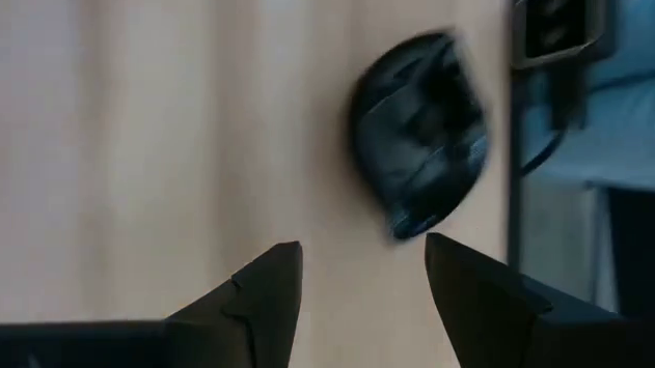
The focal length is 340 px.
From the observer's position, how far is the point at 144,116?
0.138m

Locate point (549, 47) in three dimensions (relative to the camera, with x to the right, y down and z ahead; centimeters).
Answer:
(12.7, -7.9, 19.0)

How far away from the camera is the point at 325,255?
17.1 cm

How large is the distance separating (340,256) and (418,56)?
0.107 m

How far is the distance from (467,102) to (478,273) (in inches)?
4.73

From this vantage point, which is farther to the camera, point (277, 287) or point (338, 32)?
point (338, 32)

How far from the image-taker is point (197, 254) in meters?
0.147

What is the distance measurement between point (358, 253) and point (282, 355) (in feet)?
0.331

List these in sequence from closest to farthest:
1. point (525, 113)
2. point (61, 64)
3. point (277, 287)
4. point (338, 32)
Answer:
point (277, 287) < point (61, 64) < point (338, 32) < point (525, 113)

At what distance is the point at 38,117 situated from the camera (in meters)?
0.124

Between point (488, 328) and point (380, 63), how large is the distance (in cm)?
12.6

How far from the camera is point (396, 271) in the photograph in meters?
0.189

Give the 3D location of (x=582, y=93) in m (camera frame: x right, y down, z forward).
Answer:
(0.145, -0.051, 0.188)

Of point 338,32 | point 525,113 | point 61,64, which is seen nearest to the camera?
point 61,64

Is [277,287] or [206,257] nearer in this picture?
[277,287]

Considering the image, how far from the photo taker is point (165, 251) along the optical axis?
5.59 inches

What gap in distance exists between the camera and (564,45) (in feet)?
0.604

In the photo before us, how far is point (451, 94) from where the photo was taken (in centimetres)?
16.7

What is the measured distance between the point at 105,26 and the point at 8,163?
62 millimetres

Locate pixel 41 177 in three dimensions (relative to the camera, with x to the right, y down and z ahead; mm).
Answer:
(-107, -2, 125)

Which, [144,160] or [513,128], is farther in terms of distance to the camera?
[513,128]

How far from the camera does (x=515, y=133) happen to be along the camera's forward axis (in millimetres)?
221

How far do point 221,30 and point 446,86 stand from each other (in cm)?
11.0
